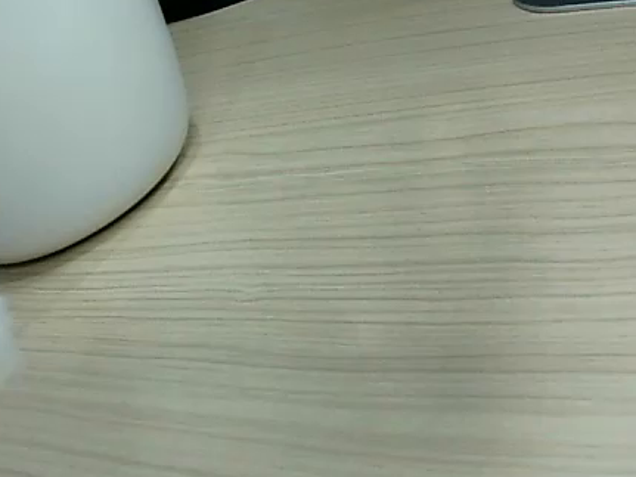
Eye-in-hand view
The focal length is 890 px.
How far apart, point to point, are point <437, 237> and the mug @ <21, 73>? -> 94 millimeters
How far apart, point to point, are point <369, 458> and point <258, 86>? -> 152 millimeters
How far apart, point to point, are point <170, 440> and point <118, 34>? -> 98 millimeters
How far apart, point to point, are point <552, 148> and point <64, 120>? -> 105 millimeters
For this image, is the mug @ <21, 73> less than 400 millimeters away from the camera? (yes/no) -> yes
